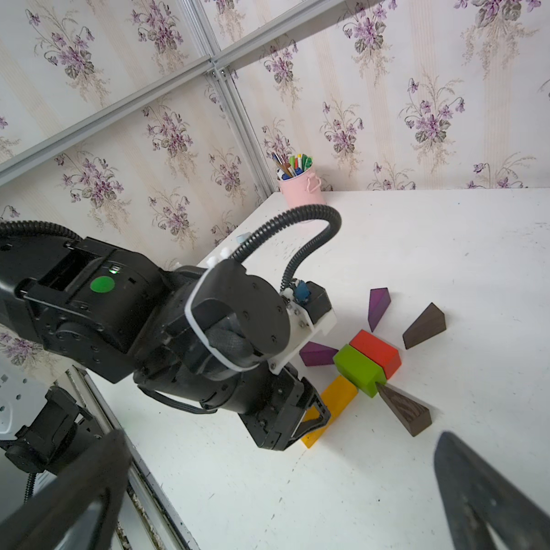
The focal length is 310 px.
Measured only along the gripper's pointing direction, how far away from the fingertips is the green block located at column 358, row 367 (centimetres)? For the fingertips to be even with the green block located at column 358, row 367, the arm must advance 24.0 centimetres.
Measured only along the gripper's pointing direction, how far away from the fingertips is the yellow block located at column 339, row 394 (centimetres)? For the fingertips to be even with the yellow block located at column 339, row 394, the arm must advance 22.7 centimetres.
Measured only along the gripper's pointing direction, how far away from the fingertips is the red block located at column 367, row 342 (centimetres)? For the fingertips to be even with the red block located at column 367, row 342, the arm must advance 27.1 centimetres.
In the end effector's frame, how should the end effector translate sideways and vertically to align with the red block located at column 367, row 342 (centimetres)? The alignment correction needed for the red block located at column 367, row 342 in the tool frame is 12.2 centimetres to the right and 17.5 centimetres down.
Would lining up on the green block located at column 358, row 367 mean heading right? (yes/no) Yes.
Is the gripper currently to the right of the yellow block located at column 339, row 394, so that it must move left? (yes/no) No.
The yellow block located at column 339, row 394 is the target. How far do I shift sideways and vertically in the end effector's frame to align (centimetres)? Aligning the claw with the yellow block located at column 339, row 394 in the gripper frame takes 8.2 centimetres to the right and 21.8 centimetres down.
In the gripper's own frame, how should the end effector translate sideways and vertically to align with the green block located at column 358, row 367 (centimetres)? In the end effector's frame, pointing the fingers straight at the green block located at column 358, row 367 calls for a shift of 10.4 centimetres to the right and 18.8 centimetres down.
